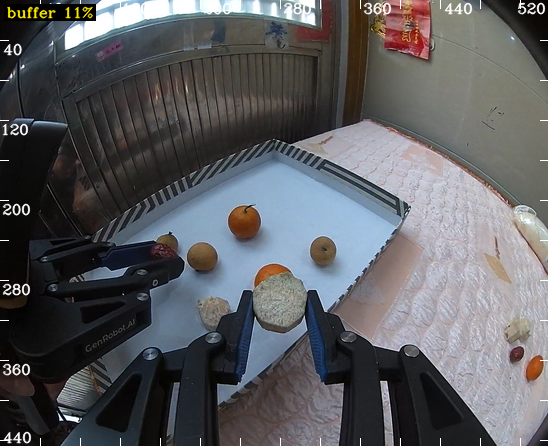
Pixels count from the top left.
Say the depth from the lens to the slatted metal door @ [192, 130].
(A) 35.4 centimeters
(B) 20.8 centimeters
A
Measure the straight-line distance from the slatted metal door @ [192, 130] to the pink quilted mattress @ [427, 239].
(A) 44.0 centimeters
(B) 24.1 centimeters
A
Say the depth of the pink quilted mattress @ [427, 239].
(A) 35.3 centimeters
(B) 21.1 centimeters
B
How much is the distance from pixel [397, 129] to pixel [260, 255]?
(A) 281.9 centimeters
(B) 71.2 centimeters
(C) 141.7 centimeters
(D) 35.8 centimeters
B
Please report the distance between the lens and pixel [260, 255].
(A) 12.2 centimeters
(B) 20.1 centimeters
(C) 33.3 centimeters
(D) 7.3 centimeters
B
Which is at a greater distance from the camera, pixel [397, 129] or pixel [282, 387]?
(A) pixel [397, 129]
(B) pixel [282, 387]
A
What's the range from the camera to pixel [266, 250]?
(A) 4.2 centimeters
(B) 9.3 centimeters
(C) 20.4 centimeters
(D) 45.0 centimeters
C
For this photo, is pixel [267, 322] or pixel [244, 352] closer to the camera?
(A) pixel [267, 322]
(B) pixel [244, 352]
B
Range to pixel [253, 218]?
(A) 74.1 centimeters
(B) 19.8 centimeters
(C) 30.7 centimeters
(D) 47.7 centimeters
B
